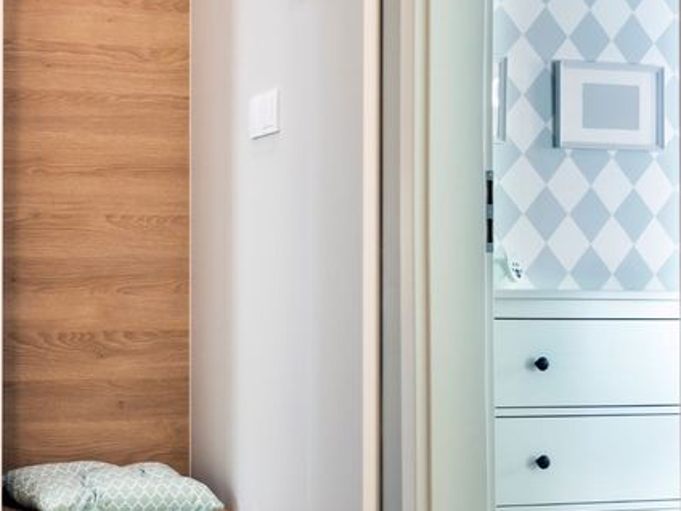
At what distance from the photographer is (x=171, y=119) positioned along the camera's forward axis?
302 cm

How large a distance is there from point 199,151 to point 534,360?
148cm

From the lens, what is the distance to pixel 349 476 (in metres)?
2.20

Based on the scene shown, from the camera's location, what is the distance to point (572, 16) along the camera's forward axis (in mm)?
1553

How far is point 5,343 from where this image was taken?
9.47 feet

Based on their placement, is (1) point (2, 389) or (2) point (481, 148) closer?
(2) point (481, 148)

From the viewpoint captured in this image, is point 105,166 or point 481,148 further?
point 105,166

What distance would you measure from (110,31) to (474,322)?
1470mm

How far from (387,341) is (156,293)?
3.49 feet

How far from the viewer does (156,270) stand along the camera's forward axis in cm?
300

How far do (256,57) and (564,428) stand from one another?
128 centimetres

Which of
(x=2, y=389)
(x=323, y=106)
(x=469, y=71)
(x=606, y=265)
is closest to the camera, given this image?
(x=606, y=265)

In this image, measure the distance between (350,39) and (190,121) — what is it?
2.90 ft

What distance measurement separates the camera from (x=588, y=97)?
1.55 meters

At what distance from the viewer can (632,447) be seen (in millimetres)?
1514

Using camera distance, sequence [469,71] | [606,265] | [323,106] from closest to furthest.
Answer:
[606,265], [469,71], [323,106]

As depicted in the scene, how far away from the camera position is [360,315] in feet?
7.12

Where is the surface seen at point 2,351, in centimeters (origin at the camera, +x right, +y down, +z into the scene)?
(-70, 20, 272)

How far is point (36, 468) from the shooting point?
278cm

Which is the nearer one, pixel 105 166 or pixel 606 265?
pixel 606 265

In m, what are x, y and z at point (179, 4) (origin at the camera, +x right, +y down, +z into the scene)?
(-0.37, -0.58, 3.03)

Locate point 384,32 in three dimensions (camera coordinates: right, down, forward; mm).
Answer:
(66, -346, 2083)

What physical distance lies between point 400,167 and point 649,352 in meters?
0.63
